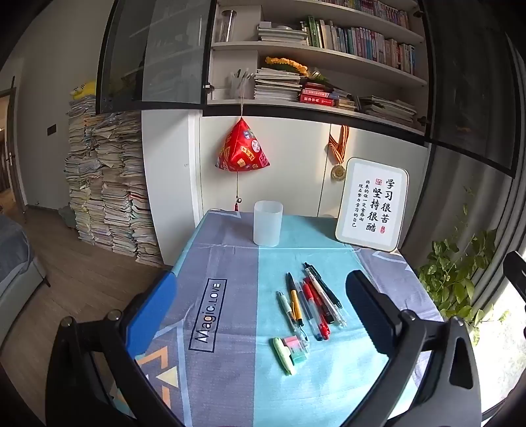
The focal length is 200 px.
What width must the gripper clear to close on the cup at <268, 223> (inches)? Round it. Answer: The cup at <268, 223> is roughly 3 inches across.
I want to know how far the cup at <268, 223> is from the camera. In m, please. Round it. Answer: The camera is separated from the cup at <268, 223> by 0.47 metres.
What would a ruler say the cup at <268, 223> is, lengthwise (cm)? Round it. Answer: The longest side of the cup at <268, 223> is approximately 12 centimetres.
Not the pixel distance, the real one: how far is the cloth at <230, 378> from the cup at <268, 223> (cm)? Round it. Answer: Between the cloth at <230, 378> and the cup at <268, 223>, the distance is 34 centimetres.
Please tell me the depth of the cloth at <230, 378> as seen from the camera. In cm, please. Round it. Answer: Along the camera's viewing axis, the cloth at <230, 378> is 21 centimetres out.
